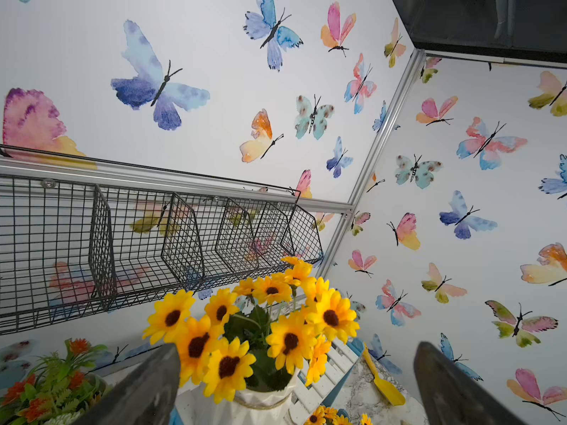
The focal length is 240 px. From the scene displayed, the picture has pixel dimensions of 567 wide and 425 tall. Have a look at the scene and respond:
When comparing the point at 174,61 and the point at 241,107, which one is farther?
the point at 241,107

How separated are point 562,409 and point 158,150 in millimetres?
1070

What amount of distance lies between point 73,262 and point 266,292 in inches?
14.37

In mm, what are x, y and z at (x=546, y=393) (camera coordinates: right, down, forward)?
(673, 432, 570)

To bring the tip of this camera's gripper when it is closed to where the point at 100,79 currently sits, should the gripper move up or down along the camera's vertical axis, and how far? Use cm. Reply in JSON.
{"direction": "up", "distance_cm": 22.0}

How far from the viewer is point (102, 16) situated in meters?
0.31

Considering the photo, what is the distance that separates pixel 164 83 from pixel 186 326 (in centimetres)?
36.7

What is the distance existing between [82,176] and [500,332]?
100.1cm

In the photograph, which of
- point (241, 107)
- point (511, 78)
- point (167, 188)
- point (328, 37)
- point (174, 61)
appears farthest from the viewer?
point (511, 78)

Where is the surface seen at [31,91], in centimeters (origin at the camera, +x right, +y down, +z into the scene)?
(-30.1, -13.6, 30.1)

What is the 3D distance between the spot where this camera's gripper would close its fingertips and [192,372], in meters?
0.09

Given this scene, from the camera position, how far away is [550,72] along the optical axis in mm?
591

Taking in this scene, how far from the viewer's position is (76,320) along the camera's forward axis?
0.45 metres

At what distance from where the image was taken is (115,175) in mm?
378

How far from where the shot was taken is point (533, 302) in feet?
1.95

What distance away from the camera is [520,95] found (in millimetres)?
627

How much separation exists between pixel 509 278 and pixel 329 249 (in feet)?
1.86

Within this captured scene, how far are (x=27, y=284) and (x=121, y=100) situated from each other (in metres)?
0.30

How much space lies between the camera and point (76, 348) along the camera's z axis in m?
0.35

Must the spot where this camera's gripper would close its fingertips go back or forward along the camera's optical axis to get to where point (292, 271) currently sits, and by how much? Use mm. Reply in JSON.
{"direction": "forward", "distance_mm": 108}

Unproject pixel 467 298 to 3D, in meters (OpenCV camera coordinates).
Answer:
(0.557, 0.243, 0.694)

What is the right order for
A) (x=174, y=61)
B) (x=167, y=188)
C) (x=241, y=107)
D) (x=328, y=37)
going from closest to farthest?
(x=174, y=61), (x=167, y=188), (x=241, y=107), (x=328, y=37)

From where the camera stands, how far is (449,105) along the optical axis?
74.3 cm

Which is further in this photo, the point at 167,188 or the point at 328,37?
the point at 328,37

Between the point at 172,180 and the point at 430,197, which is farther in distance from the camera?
the point at 430,197

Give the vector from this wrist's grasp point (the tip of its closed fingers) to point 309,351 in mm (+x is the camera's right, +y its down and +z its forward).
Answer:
(15, 43, 77)

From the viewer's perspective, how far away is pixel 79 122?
340 millimetres
